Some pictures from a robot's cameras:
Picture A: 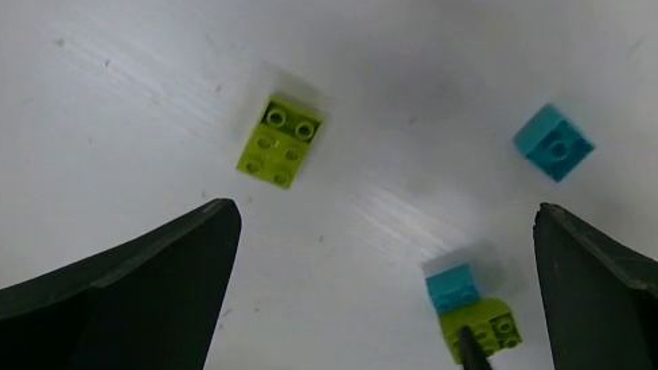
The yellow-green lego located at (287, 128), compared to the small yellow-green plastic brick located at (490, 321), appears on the left side in the image.
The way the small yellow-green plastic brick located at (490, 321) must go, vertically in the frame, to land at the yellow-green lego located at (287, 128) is up.
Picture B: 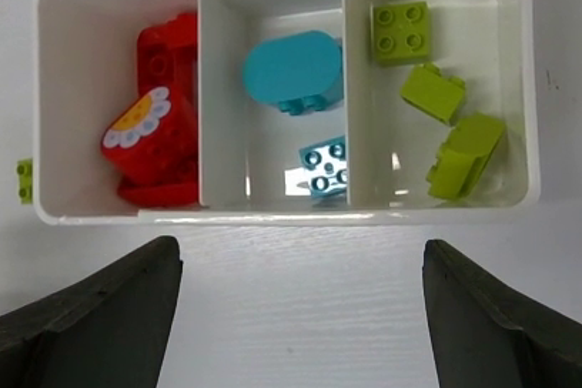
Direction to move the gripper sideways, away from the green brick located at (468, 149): left.
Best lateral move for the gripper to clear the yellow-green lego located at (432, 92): left.
